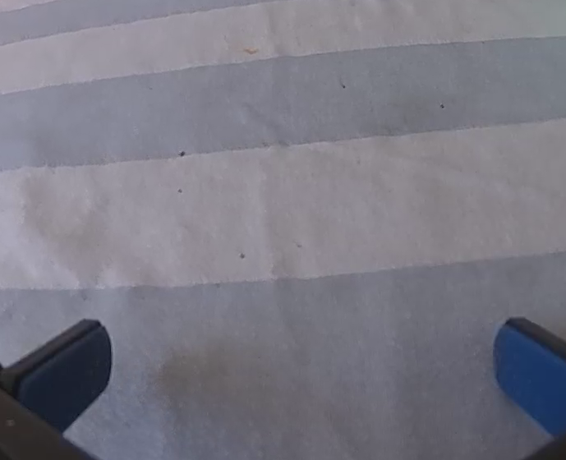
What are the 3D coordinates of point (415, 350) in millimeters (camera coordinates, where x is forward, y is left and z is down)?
(160, -35, 33)

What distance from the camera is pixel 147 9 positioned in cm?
33.2

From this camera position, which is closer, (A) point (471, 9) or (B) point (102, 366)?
(B) point (102, 366)

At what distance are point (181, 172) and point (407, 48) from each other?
0.117m

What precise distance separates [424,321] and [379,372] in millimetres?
20

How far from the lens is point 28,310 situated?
187 millimetres

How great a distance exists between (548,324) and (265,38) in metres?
0.192

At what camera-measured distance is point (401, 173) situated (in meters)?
0.205

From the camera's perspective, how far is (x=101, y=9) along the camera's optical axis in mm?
343

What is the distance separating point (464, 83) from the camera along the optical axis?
0.236m

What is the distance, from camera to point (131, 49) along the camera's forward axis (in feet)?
0.975

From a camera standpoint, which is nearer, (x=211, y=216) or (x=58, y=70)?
(x=211, y=216)

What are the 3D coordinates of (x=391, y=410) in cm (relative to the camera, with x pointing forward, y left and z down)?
(14.9, -2.7, 4.6)

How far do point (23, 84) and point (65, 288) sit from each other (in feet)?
0.494

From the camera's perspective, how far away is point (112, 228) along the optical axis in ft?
0.683

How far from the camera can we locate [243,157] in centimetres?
22.4

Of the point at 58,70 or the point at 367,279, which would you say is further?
the point at 58,70
